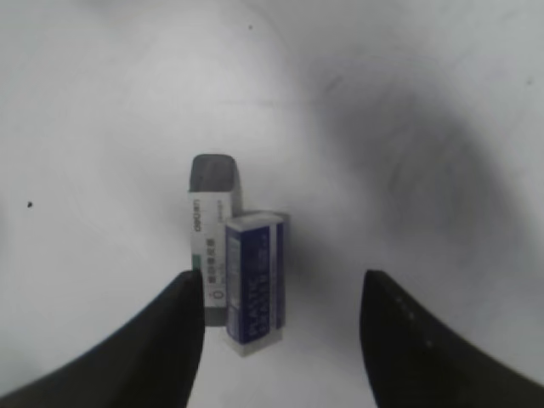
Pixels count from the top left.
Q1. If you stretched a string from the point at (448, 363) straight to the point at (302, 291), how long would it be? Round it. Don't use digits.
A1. Ten centimetres

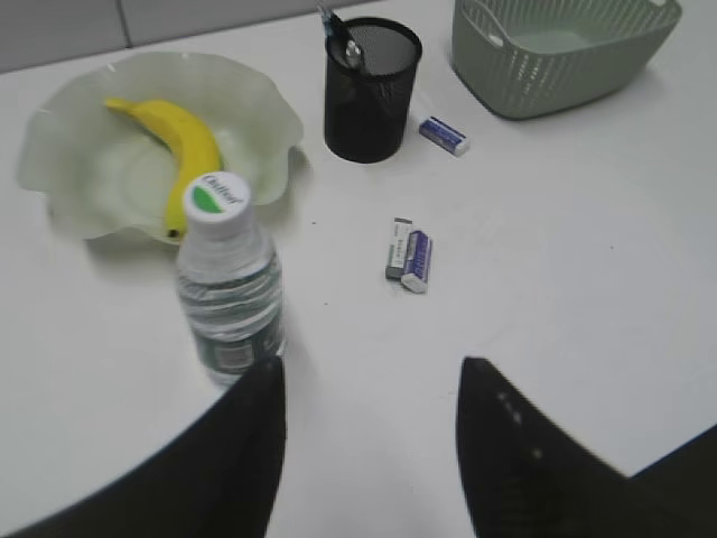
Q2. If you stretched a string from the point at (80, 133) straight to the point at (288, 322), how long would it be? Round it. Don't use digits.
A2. Twenty-five centimetres

